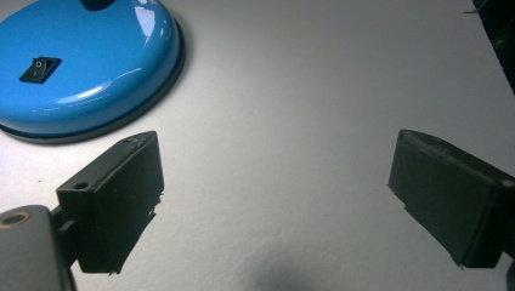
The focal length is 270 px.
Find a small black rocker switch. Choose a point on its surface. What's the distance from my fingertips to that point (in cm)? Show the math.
Where the fingertips would meet: at (277, 160), depth ≈ 11.2 cm
Small black rocker switch: at (39, 68), depth ≈ 16.0 cm
Ahead = object depth - fingertip depth = 16.0 - 11.2 = 4.8 cm
Right of the fingertips ≈ -14.1 cm
Down from the fingertips ≈ -5.3 cm
Straight-line distance = sqrt(ahead^2 + right^2 + down^2) = sqrt(4.8^2 + (-14.1)^2 + (-5.3)^2) = 15.8 cm
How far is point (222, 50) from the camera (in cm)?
20.0
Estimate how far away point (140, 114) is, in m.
0.169
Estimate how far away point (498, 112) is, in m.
0.160
